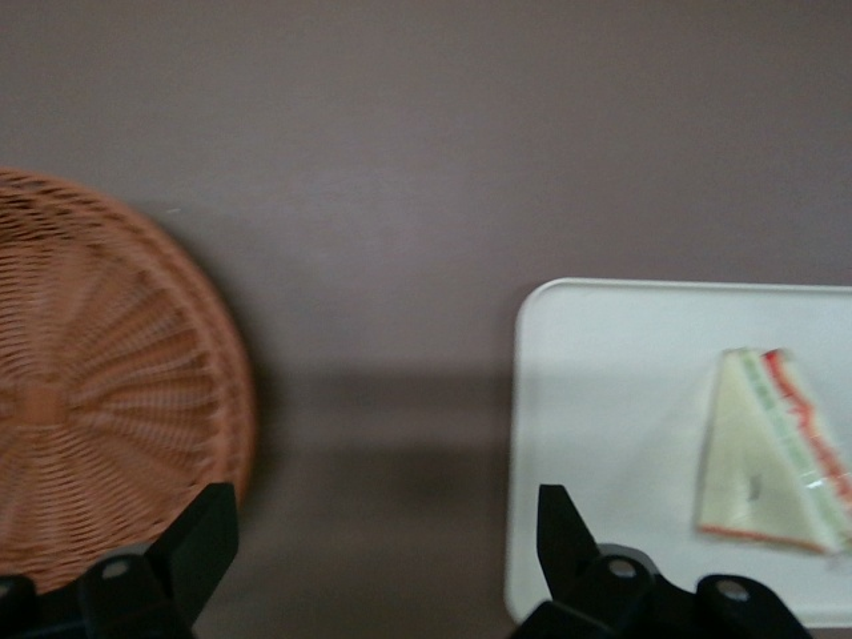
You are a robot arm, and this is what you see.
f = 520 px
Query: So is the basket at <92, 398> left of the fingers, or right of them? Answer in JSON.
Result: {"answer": "left"}
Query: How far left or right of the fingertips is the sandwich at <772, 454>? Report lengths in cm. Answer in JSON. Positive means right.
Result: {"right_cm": 25.2}
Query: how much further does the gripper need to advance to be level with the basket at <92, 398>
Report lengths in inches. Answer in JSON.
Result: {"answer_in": 7.0}
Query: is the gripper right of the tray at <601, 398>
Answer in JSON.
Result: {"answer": false}
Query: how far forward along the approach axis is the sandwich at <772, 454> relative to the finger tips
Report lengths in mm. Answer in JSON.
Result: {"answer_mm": 184}
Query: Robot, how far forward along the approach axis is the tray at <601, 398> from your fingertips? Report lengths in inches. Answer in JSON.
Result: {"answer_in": 8.4}
